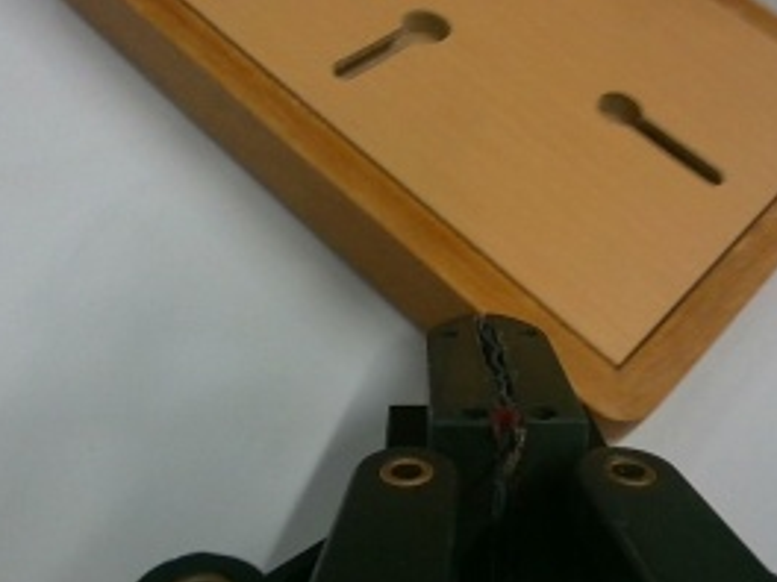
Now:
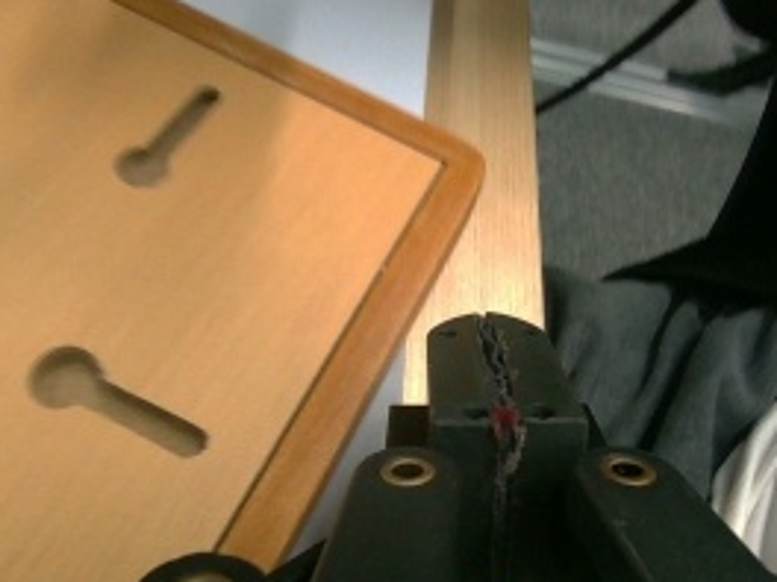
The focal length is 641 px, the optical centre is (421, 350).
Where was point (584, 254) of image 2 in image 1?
out of view
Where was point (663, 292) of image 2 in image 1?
out of view
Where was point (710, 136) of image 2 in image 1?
out of view
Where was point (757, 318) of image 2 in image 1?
out of view
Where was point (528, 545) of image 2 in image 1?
on the gripper
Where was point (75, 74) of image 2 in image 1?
out of view
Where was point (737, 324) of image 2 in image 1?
out of view
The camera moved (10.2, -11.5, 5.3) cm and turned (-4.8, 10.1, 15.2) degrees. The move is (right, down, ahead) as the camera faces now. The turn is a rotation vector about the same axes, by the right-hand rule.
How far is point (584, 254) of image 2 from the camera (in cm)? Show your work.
In image 1: out of view, so can't triangulate
Depth ≈ 91.7 cm
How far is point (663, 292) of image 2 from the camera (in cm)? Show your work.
In image 1: out of view, so can't triangulate
Depth ≈ 26.6 cm
